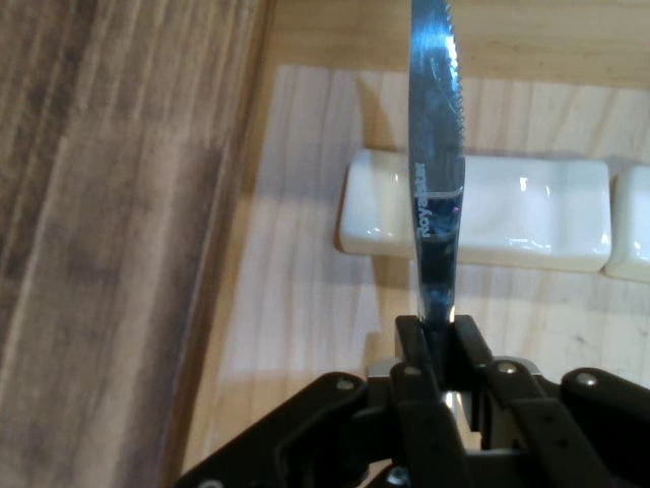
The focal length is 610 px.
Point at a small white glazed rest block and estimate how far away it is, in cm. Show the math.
Location: (628, 263)
Endpoints: (627, 170), (627, 279)
Apparent size = 279 - 170 = 109 px
Real size ≈ 4.4 cm
Depth = focal length × real size / apparent size = 610 × 4.4 / 109 = 24.6 cm
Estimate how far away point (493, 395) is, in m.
0.129
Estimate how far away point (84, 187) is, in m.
0.174
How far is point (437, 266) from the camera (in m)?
0.165
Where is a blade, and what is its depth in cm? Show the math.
Location: (437, 162)
Endpoints: (409, 165), (463, 165)
Apparent size = 463 - 409 = 54 px
Real size ≈ 1.3 cm
Depth = focal length × real size / apparent size = 610 × 1.3 / 54 = 14.7 cm
